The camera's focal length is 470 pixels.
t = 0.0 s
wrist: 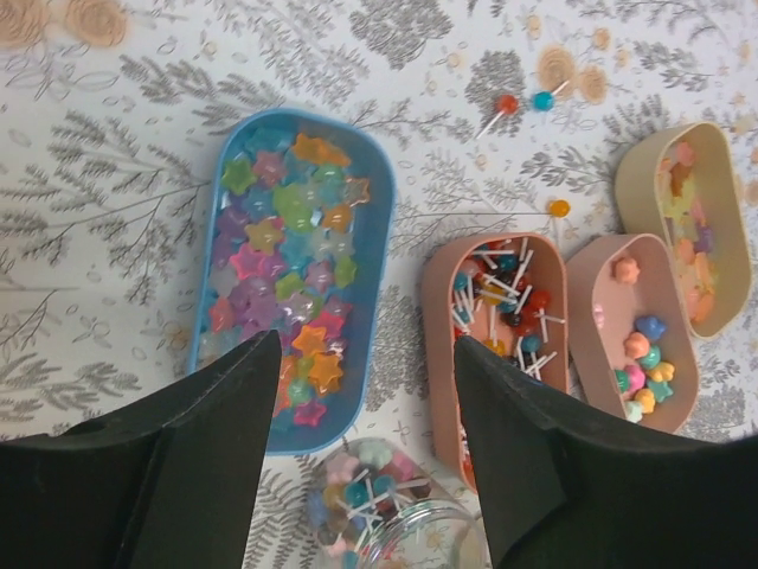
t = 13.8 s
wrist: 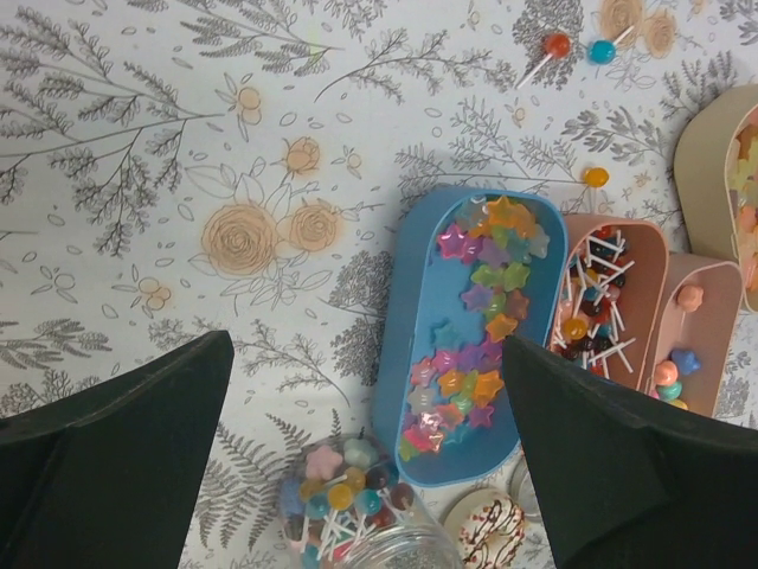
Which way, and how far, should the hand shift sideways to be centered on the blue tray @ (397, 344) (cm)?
1.7 cm to the right
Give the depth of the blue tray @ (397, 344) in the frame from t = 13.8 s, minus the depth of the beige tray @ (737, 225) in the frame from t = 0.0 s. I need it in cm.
-14.5 cm
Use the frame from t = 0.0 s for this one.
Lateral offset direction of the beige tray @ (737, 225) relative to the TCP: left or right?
right
